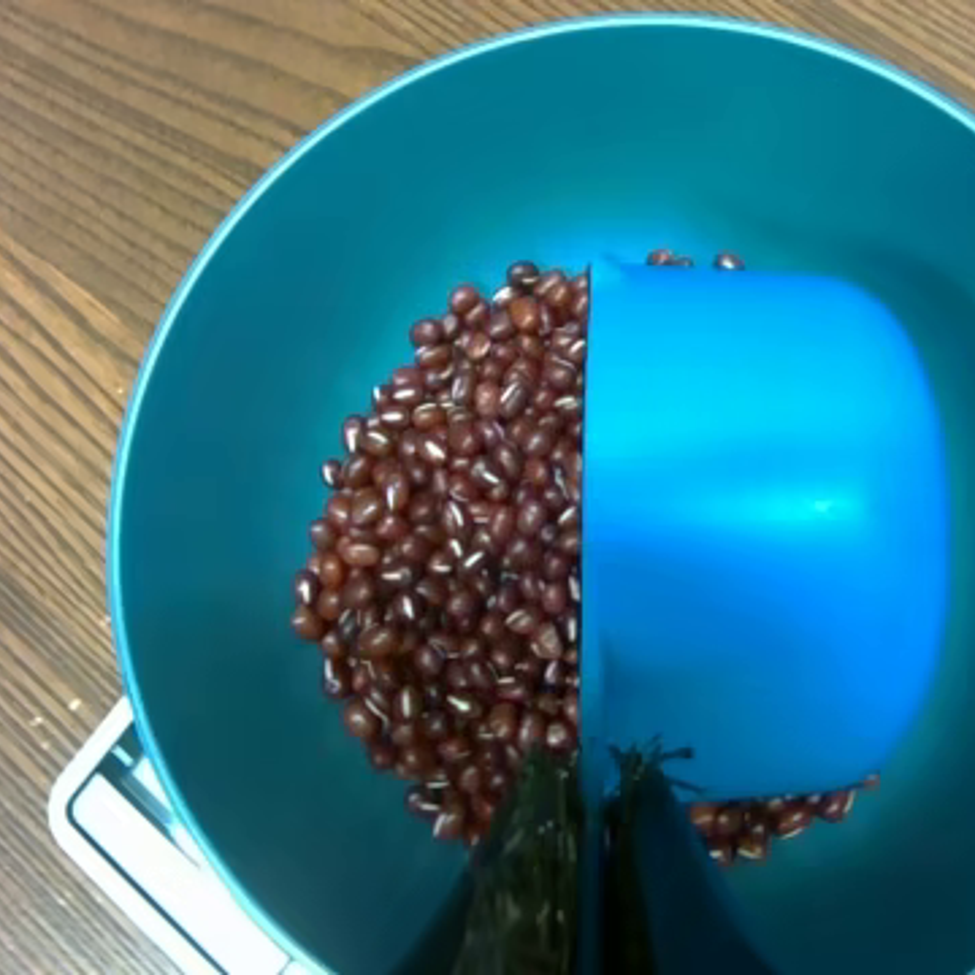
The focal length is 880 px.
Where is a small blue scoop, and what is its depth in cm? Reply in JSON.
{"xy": [767, 551], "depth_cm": 10.5}
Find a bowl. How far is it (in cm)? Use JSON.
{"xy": [616, 134], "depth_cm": 17.0}
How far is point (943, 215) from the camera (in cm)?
16.0
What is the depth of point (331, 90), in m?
0.266
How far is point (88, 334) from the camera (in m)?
0.252
